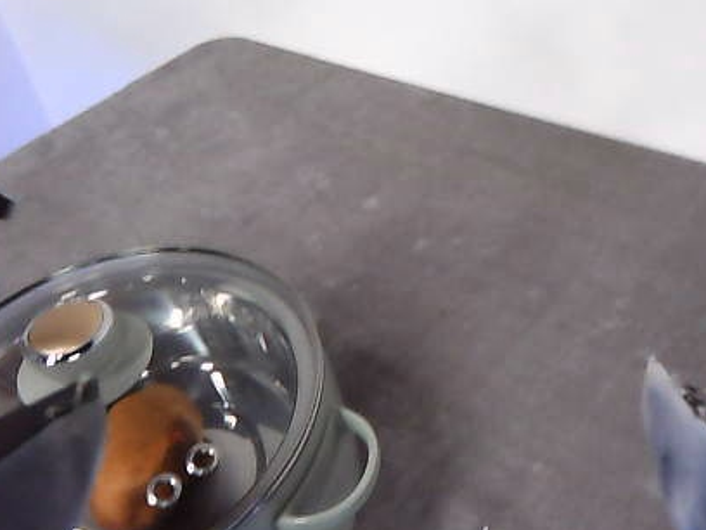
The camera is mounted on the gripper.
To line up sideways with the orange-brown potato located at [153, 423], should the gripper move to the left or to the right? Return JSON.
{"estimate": "left"}
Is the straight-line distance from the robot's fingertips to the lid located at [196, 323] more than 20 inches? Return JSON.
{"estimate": false}
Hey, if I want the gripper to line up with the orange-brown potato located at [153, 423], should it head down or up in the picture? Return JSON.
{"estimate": "down"}
